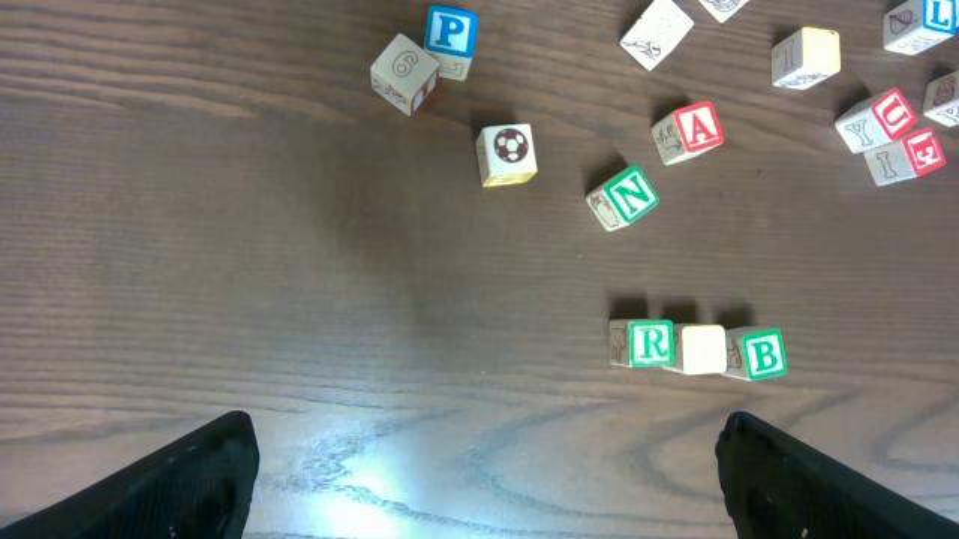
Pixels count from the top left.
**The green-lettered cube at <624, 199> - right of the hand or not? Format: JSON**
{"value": true}

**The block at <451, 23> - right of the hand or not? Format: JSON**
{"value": false}

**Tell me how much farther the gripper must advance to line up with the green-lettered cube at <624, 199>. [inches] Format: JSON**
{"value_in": 8.8}

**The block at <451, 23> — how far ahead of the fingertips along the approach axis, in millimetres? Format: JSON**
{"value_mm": 260}

